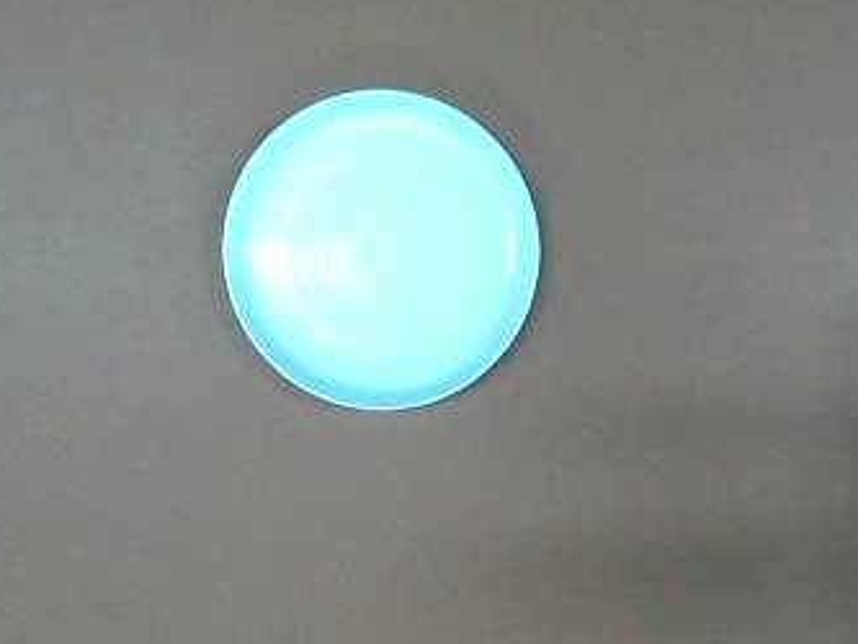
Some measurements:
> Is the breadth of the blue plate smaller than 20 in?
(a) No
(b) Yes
b
